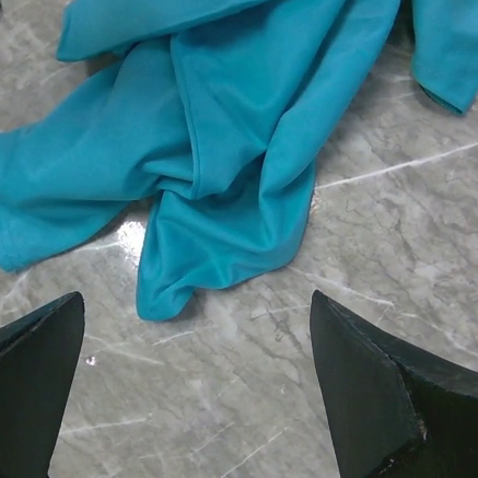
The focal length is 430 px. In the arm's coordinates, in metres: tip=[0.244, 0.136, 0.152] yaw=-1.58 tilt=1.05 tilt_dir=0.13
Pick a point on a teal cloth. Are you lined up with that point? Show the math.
Teal cloth: pixel (231, 85)
Spot straight below the gripper: (256, 310)
Offset right in the image ≈ -0.009 m
Offset up in the image ≈ 0.146 m
Image right, in the arm's axes = (cos(yaw), sin(yaw)) = (cos(-1.58), sin(-1.58)) = (-0.009, -1.000)
Image up, in the arm's axes = (-sin(yaw), cos(yaw)) = (1.000, -0.009)
Move = offset right × image right + offset up × image up = -0.009 × (-0.009, -1.000) + 0.146 × (1.000, -0.009) = (0.146, 0.008) m
Goal = tip + move = (0.244, 0.136) + (0.146, 0.008) = (0.390, 0.144) m
Distance to move = √(0.146² + 0.008²) = 0.146 m
Lined up (within 0.02 m)? 0.146 ≥ 0.02, so no
